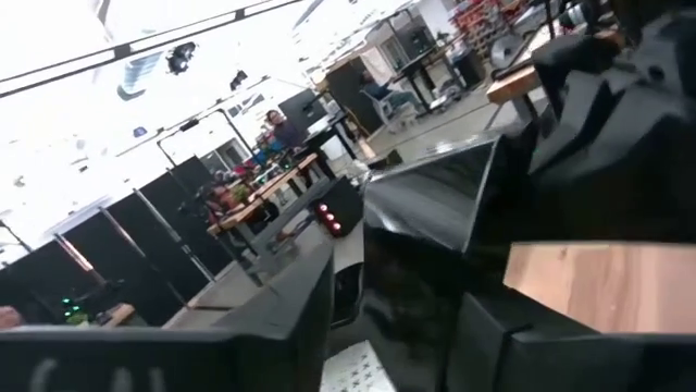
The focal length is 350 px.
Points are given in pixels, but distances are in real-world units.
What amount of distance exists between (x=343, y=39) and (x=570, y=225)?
16.767ft

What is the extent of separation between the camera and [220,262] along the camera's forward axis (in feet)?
16.364

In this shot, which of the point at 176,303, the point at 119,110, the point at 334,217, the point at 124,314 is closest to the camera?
the point at 124,314

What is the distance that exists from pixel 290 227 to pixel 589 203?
373.7cm

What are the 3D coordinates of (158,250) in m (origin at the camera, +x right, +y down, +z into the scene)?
(-2.546, 0.692, 4.643)

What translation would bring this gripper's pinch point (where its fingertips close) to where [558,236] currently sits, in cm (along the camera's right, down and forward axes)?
(7.2, -0.4, 2.8)

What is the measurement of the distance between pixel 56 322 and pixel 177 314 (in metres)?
2.095

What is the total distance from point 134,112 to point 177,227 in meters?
1.552

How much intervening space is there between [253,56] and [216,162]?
4.867 ft

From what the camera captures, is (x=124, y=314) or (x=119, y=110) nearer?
(x=124, y=314)

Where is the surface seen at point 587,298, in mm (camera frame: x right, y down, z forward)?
(259, 109, 380)

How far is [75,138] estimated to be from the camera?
405.7 cm

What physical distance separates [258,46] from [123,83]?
168.1 centimetres

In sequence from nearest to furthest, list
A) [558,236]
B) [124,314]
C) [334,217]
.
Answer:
[558,236], [124,314], [334,217]

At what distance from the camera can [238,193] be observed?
361.6 cm

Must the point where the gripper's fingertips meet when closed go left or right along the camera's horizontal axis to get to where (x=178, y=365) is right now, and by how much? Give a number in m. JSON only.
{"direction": "left", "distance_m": 0.027}

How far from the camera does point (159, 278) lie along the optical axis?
14.944ft

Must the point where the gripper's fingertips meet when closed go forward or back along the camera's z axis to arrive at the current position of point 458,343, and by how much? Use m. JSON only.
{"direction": "back", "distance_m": 0.032}

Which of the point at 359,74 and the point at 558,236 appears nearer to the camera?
the point at 558,236

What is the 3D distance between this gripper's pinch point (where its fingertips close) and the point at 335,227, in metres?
3.524

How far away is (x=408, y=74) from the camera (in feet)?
15.878

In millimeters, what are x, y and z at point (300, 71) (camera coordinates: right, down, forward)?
(-677, -1744, 4814)

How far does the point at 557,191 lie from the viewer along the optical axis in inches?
5.11

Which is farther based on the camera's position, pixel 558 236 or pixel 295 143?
pixel 295 143

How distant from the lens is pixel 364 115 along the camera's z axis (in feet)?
15.890

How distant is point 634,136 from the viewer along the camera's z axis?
0.112 metres

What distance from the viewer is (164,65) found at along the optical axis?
4.302 meters
